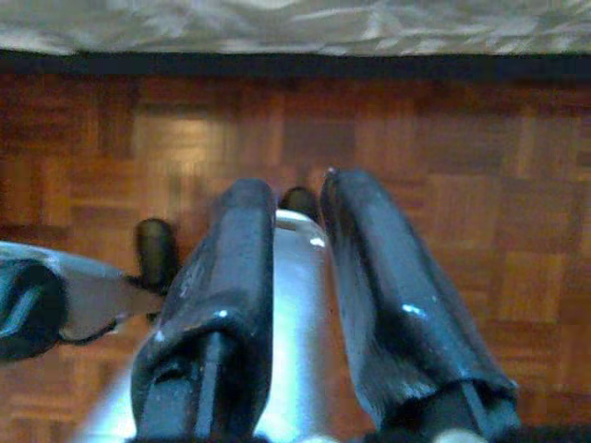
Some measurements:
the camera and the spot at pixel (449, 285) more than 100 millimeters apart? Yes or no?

no

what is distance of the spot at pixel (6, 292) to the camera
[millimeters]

309

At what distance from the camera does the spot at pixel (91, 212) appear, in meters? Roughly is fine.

0.68

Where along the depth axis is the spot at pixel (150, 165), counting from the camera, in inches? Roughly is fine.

27

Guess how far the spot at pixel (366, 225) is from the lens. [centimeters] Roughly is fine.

7

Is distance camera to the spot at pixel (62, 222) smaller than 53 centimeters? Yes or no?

no

